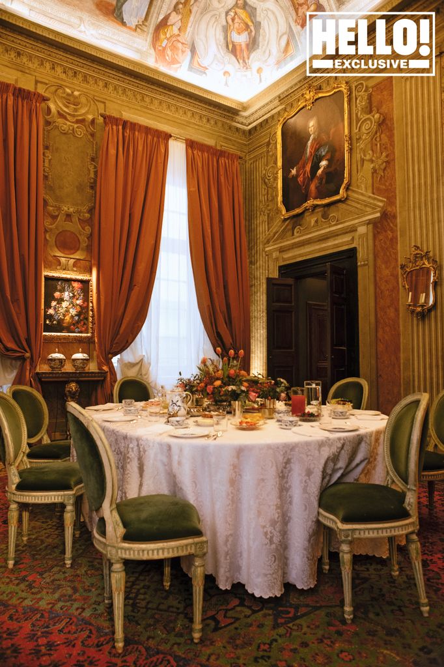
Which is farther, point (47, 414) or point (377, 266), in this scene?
point (377, 266)

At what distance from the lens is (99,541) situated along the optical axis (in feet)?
6.35

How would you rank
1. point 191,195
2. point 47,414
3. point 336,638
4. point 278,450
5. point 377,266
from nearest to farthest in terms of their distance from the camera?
point 336,638
point 278,450
point 47,414
point 377,266
point 191,195

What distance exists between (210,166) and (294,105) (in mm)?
1538

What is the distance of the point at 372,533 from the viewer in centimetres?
206

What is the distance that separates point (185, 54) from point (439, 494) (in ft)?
22.2

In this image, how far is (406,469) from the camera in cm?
217

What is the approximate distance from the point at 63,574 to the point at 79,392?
138 inches

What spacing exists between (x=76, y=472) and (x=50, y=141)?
484 cm

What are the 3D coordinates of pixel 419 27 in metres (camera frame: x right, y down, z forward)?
(2.18, -3.38, 5.06)

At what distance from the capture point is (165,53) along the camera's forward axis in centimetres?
677

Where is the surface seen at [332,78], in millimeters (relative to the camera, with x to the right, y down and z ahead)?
(1487, -3435, 6176)

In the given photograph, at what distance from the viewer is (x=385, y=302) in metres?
5.38

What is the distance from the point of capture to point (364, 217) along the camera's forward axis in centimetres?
560

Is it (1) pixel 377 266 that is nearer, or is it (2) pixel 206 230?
(1) pixel 377 266

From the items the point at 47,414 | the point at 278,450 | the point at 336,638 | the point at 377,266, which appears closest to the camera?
the point at 336,638

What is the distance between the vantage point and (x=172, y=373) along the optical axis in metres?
6.79

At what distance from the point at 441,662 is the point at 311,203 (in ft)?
18.2

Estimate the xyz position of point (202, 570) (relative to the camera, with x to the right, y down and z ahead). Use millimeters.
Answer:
(-80, 991, 1913)

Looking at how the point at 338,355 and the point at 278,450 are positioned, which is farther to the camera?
the point at 338,355

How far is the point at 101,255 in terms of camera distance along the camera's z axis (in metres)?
6.09

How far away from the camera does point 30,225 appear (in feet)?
18.3

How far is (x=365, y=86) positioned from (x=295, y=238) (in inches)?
82.0
